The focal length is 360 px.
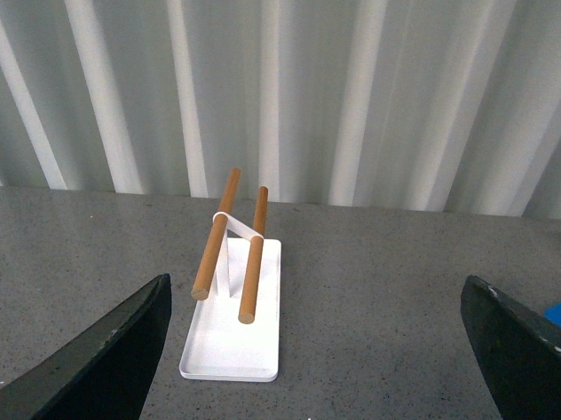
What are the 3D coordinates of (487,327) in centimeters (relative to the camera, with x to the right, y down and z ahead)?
(5.1, 2.9, 8.6)

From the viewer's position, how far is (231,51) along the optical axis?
22.41 inches

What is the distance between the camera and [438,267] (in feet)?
1.764

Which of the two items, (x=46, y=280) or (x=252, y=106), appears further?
(x=252, y=106)

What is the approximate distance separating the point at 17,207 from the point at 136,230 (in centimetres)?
25.6

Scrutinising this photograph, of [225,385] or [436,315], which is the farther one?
[436,315]

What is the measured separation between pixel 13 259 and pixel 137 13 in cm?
41.4

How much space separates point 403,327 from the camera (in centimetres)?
43.2

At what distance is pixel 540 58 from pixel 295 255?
49.4 cm

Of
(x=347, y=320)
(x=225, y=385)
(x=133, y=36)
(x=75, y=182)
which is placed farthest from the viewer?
(x=75, y=182)

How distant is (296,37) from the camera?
54.2 centimetres

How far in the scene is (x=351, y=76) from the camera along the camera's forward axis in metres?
0.578

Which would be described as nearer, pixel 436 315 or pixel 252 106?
pixel 436 315

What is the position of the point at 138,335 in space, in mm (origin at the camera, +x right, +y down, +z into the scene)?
(-32, 28, 79)

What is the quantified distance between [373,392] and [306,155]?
0.416 m

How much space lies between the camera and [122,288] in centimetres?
46.9

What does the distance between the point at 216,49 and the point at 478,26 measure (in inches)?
15.62

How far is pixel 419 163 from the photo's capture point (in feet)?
2.127

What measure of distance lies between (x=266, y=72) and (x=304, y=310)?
37.4 centimetres

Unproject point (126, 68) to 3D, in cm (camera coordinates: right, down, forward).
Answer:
(-25.2, -23.1, 57.9)

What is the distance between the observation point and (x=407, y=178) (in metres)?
0.670

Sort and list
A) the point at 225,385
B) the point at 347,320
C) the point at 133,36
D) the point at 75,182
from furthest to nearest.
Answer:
the point at 75,182 > the point at 133,36 > the point at 347,320 > the point at 225,385

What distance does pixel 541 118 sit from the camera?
585 millimetres
